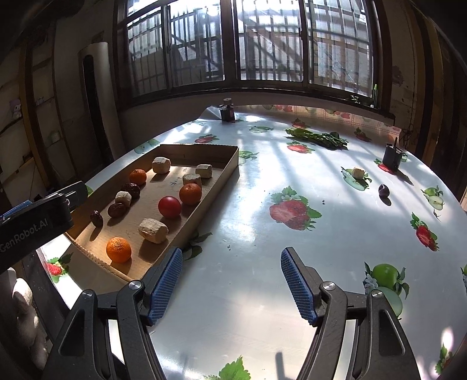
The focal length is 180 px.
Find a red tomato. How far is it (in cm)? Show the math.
Position in the image: (169, 206)
Edge pixels: (169, 195), (169, 219)
Size in pixels = 219 - 195 = 24 px
Actual size ≈ 3.0 cm
Depth = focal length × actual size / size in pixels = 180 × 3.0 / 24 = 22.5 cm
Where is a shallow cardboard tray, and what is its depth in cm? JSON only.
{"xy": [224, 175], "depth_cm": 28.3}
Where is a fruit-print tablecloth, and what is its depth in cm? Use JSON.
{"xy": [292, 213], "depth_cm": 23.8}
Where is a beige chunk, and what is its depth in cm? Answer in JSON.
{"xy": [358, 172], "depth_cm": 29.6}
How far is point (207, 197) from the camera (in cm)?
22.9
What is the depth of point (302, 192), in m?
0.275
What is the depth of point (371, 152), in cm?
42.8
